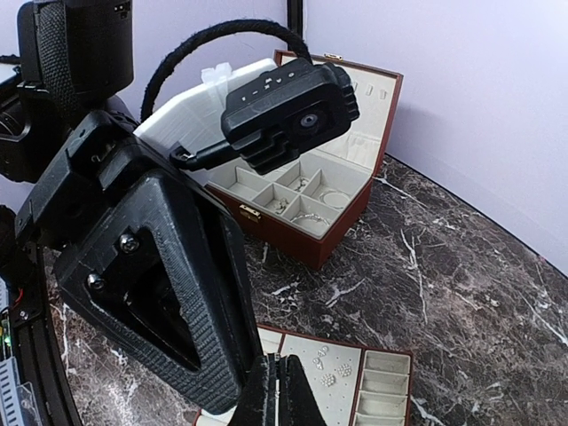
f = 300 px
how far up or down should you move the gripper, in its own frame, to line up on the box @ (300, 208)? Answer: down by 0.115 m
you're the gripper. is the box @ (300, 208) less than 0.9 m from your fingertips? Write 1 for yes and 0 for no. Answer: 1
